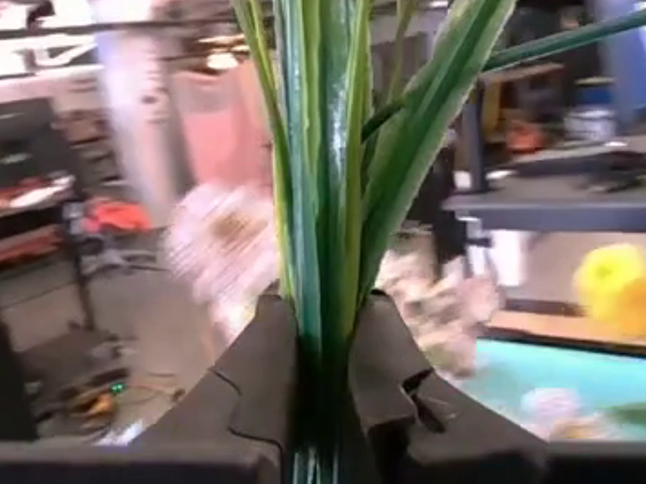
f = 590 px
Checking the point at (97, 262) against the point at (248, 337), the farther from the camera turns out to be the point at (97, 262).
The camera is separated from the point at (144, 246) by 4.91 m.
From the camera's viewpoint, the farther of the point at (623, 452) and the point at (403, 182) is the point at (403, 182).
